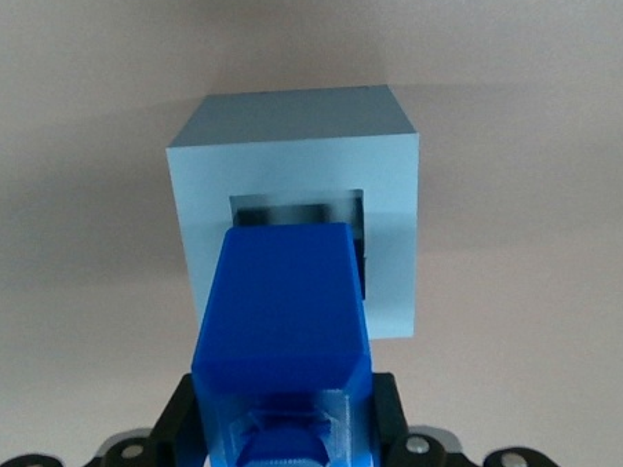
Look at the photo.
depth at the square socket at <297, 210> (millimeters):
208
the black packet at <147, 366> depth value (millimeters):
not found
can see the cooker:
nope
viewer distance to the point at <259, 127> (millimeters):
205
